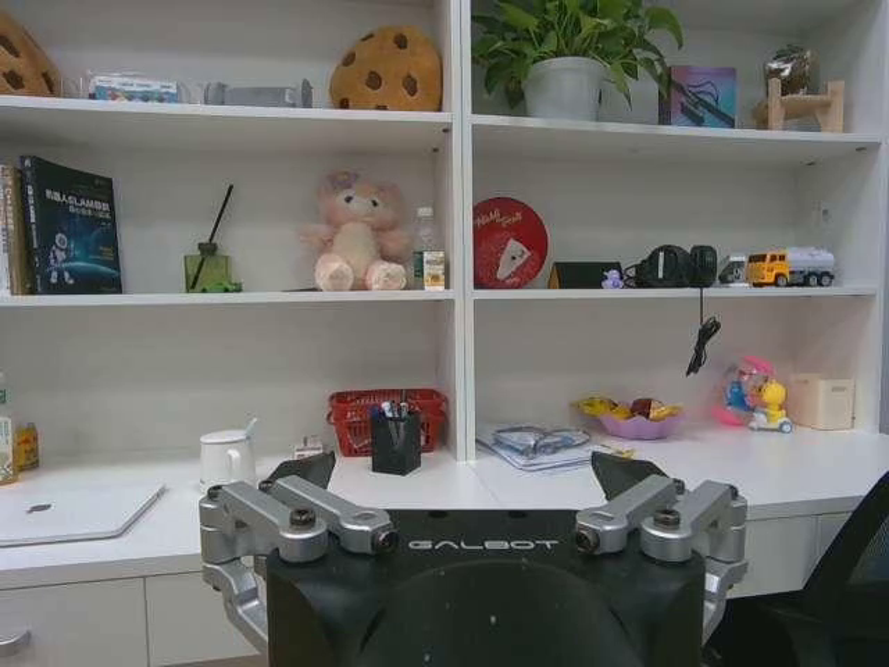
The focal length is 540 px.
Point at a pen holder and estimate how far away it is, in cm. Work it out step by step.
Position in the image: (393, 437)
Edge pixels: (395, 418), (395, 473)
Size in pixels = 473 - 418 = 55 px
Real size ≈ 10.0 cm
Depth = focal length * real size / size in pixels = 540 * 10.0 / 55 = 98.2 cm
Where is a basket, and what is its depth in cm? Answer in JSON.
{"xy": [350, 406], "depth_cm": 108.6}
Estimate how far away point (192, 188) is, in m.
1.180
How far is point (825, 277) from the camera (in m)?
1.271
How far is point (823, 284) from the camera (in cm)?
126.8
